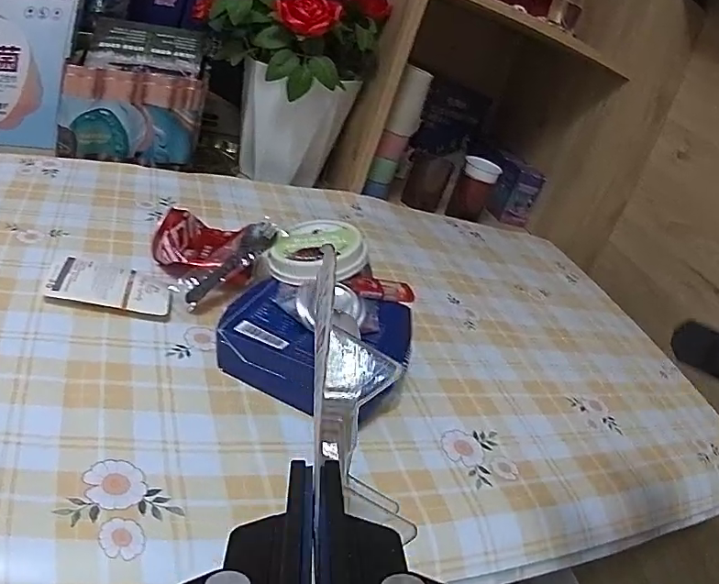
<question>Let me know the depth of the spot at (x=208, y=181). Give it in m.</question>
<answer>Around 0.732 metres.</answer>
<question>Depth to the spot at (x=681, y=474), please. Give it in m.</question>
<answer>Around 0.518 metres.</answer>
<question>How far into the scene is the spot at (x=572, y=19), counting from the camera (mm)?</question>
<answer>Around 865 millimetres.</answer>
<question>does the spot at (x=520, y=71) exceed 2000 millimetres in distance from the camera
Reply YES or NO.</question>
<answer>NO.</answer>
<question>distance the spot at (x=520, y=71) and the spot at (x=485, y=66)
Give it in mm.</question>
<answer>Around 78 millimetres.</answer>
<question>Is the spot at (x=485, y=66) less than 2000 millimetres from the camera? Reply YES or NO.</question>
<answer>YES.</answer>
